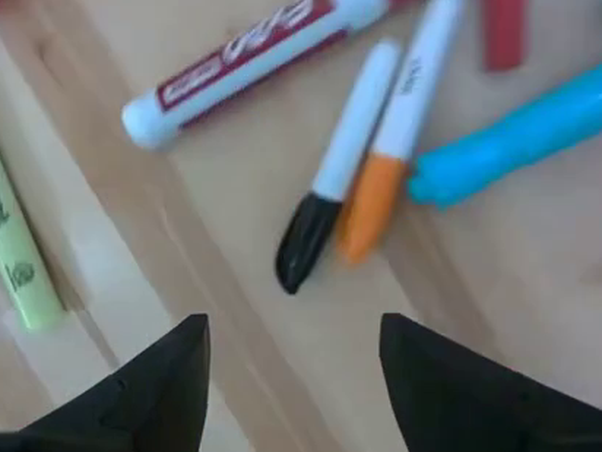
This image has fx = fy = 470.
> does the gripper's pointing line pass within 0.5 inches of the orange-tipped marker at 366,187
No
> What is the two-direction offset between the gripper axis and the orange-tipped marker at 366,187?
2.7 centimetres to the right; 2.0 centimetres up
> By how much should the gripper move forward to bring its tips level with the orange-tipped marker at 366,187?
Roughly 5.3 centimetres
